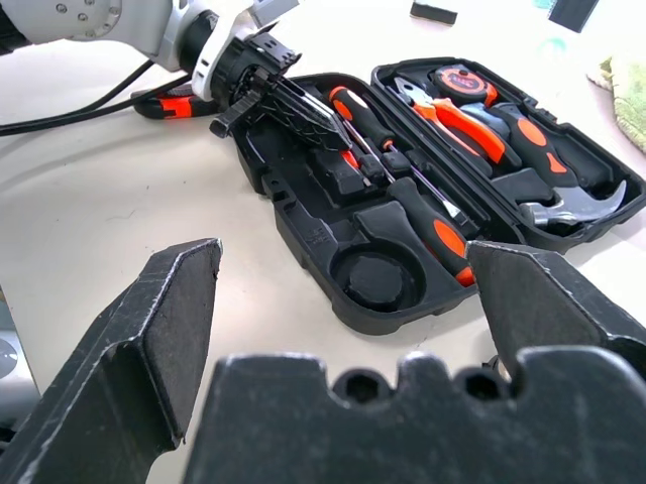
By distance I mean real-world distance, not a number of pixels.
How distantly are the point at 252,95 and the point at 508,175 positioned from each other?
20.1 centimetres

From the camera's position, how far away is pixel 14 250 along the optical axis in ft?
0.789

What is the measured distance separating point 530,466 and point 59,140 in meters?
0.357

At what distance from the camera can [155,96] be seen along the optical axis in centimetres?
33.0

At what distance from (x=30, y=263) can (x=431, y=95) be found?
35.1cm

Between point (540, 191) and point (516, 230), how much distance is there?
6.2 cm

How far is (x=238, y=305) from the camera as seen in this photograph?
230 mm

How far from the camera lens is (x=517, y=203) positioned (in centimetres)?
28.9

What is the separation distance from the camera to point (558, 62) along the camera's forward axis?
0.488 meters

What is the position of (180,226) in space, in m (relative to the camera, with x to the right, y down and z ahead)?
(-0.091, -0.010, 0.264)

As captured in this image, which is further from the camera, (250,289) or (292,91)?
(292,91)

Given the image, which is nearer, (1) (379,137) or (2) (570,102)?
(1) (379,137)

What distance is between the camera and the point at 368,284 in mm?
230

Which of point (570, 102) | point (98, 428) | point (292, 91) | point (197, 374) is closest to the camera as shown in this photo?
point (98, 428)

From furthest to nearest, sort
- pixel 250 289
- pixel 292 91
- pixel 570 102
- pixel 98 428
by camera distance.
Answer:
pixel 570 102 > pixel 292 91 > pixel 250 289 > pixel 98 428

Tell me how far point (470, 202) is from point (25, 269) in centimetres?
28.9

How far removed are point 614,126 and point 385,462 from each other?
0.478 metres

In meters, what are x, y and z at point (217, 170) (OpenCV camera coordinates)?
(-0.076, -0.054, 0.301)

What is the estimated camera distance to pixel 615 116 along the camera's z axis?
0.410 meters

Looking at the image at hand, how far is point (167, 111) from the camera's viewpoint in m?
0.330

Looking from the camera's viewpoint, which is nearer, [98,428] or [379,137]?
[98,428]

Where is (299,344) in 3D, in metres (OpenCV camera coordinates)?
(-0.010, 0.056, 0.217)

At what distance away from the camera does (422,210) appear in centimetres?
26.7
